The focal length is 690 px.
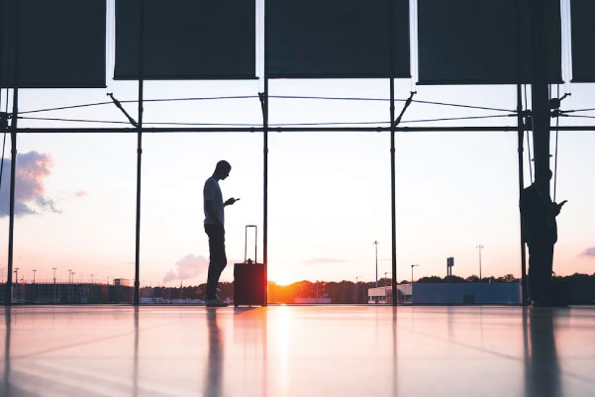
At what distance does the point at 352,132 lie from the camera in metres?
8.26

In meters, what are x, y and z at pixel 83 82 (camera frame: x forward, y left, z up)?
(8.49, 2.65, 1.43)

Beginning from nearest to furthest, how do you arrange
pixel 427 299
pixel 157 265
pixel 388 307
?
pixel 388 307 < pixel 157 265 < pixel 427 299

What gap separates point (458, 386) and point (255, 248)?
260 inches

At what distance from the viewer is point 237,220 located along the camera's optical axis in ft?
26.2

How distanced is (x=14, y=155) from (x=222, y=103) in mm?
2595

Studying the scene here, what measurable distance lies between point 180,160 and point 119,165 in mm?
741

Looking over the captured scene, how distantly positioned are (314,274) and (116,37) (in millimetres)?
5145

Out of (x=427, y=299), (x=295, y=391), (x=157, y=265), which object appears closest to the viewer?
(x=295, y=391)

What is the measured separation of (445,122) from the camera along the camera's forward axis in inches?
325

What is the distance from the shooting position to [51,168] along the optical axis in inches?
327

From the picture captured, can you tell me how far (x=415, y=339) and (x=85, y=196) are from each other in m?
7.08

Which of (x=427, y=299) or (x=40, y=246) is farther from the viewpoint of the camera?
(x=427, y=299)

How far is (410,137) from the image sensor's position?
820 cm

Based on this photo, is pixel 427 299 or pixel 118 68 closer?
pixel 118 68

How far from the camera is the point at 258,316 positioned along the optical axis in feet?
14.6

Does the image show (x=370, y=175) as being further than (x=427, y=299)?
No

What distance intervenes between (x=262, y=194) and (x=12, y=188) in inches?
120

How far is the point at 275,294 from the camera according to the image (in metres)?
8.41

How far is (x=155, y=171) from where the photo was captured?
8078mm

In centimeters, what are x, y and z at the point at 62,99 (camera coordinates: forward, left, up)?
(859, 293, 124)

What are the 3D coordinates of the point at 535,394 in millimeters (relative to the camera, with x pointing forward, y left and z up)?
(1063, -368, -304)

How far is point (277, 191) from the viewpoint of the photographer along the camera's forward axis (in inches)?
313
